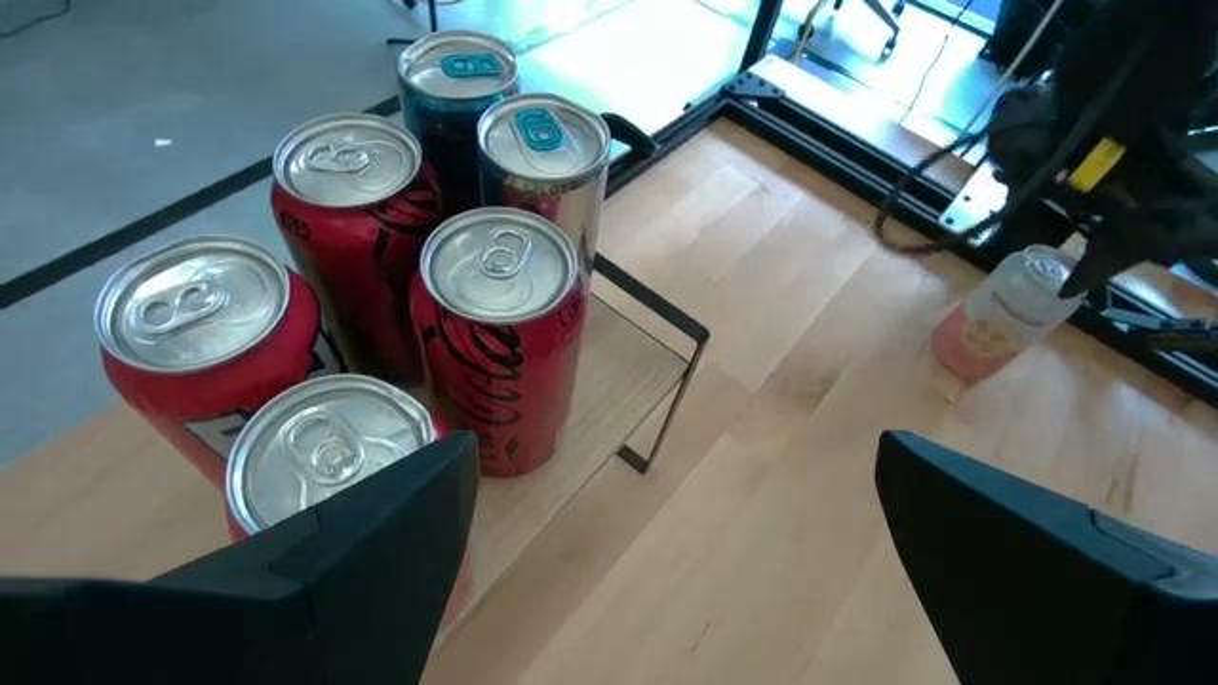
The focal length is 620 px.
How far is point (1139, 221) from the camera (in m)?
0.385
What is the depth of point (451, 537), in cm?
9.4
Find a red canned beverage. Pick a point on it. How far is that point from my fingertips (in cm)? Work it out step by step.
Where the fingertips would meet: at (671, 456), depth ≈ 11.0 cm
Red canned beverage: at (497, 293), depth ≈ 21.1 cm
Ahead = object depth - fingertip depth = 21.1 - 11.0 = 10.1 cm
Right of the fingertips ≈ -5.0 cm
Down from the fingertips ≈ -3.8 cm
Distance = sqrt(ahead^2 + right^2 + down^2) = sqrt(10.1^2 + (-5.0)^2 + (-3.8)^2) = 11.9 cm
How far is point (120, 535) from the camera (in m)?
0.261
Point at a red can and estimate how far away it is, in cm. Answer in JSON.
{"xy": [345, 425], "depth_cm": 17.7}
